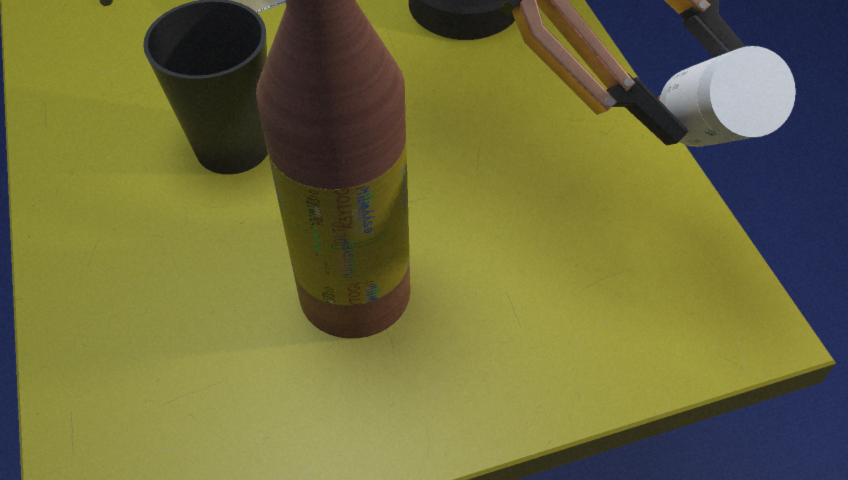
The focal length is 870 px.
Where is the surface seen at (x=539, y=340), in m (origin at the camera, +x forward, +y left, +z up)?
(0.570, -0.076, -0.066)

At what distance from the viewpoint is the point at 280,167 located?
456 millimetres

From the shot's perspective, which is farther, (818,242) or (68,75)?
(818,242)

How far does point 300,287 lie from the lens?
0.552 m

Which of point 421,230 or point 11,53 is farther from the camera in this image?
point 11,53

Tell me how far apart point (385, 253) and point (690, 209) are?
25.2 centimetres

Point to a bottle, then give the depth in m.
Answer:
(731,96), 0.442 m

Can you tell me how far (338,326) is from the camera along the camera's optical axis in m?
0.561

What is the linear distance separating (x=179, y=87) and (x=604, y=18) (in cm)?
132.0

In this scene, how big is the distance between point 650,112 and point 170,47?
1.120 ft

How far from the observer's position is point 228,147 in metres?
0.630

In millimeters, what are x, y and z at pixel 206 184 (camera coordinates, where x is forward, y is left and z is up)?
(652, 163, 42)

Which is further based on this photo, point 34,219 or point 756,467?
point 756,467

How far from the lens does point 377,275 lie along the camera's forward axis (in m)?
0.523

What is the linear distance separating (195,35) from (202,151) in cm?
8.3

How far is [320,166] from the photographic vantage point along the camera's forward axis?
0.438 m

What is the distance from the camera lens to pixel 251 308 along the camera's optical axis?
1.921 ft

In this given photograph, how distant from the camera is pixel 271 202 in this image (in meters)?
0.641
